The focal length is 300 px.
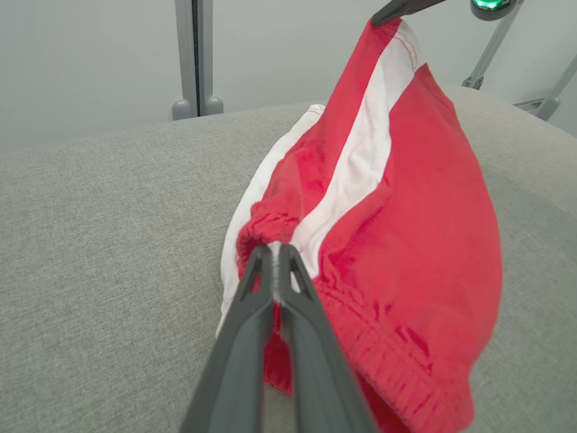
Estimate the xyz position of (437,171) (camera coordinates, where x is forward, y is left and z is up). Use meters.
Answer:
(0.238, -0.116, 0.035)

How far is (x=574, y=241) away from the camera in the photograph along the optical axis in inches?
10.84

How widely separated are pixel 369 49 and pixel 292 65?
1.639 feet

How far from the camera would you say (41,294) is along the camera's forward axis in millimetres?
161

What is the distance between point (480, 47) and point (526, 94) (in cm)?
51.9

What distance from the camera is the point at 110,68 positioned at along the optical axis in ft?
1.715

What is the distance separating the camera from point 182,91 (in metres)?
0.619

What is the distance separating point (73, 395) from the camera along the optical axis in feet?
0.425

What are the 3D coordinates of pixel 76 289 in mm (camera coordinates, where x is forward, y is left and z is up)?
(166, 120, -41)

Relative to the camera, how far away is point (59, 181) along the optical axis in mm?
236

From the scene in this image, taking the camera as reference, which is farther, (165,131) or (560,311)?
(165,131)

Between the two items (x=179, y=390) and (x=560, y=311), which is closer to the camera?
(x=179, y=390)

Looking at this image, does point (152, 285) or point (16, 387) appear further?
point (152, 285)

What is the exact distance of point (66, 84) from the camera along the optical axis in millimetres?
499

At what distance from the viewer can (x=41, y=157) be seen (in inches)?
10.36

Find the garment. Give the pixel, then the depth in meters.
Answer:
(412,212), 0.206 meters

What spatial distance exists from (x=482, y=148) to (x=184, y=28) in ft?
1.721

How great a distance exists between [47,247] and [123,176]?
0.083 metres
